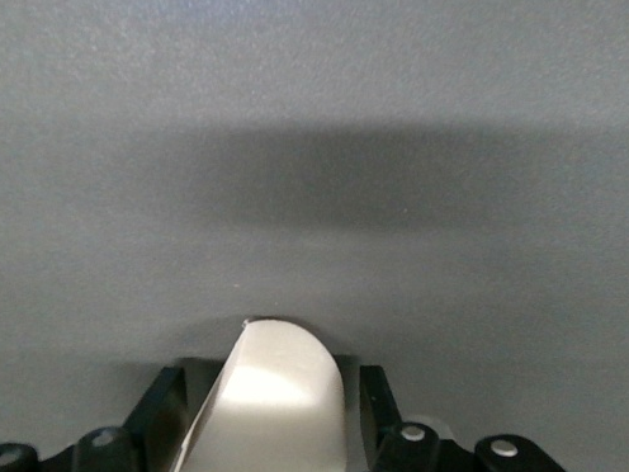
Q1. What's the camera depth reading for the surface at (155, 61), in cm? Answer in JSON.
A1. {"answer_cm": 13.4}

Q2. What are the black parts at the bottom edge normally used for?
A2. They look like parts of a gripper, which is used for grasping and holding things.

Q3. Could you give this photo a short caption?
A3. Wrist-camera view of a plain grey surface

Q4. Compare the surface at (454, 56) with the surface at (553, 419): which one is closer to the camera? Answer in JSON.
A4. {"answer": "surface at (454, 56)"}

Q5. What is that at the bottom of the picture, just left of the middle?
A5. It's a smooth, pale, shiny piece with a rounded tip, sitting between two black parts.

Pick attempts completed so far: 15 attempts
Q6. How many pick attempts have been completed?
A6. 15 attempts

